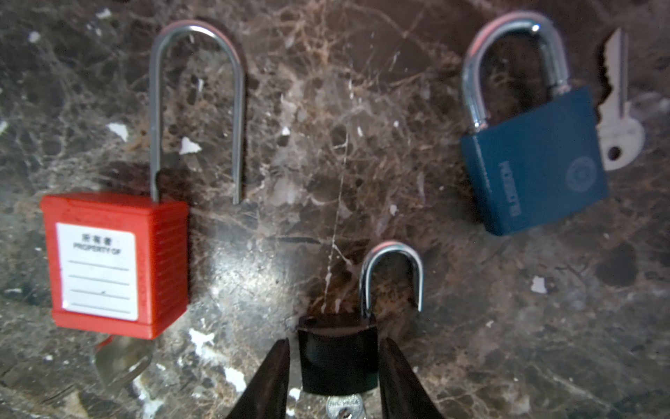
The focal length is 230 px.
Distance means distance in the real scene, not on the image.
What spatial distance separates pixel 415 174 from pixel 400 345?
0.227 ft

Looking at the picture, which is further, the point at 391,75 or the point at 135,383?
the point at 135,383

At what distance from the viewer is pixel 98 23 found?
8.5 cm

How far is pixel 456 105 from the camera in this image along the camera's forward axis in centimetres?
8.4

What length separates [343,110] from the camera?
86mm

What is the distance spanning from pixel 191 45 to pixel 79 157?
62mm

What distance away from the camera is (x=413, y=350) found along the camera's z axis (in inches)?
4.06

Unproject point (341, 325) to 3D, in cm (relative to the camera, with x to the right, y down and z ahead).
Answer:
(0.4, 3.9, 9.0)

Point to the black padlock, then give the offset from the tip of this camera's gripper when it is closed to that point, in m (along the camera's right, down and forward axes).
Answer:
[336, 355], offset (0.003, -0.003, -0.008)

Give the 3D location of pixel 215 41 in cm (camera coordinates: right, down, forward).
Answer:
(-4.1, -5.9, 8.3)

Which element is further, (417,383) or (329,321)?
(329,321)

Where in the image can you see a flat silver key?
[619,123]

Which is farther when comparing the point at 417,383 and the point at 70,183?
the point at 70,183

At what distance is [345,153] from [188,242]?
73 mm

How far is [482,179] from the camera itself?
7.8 cm

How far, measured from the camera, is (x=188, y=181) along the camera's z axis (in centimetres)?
9.4

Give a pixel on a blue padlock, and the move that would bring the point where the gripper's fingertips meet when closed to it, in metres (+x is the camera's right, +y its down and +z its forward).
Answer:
(536, 167), offset (0.065, -0.065, -0.021)

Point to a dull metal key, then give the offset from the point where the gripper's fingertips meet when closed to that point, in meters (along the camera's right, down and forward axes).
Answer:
(119, 359), offset (-0.083, 0.002, -0.002)

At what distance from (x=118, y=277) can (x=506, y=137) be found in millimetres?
135

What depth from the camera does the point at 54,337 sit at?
0.365ft

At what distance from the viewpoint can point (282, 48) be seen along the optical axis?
8.3 cm
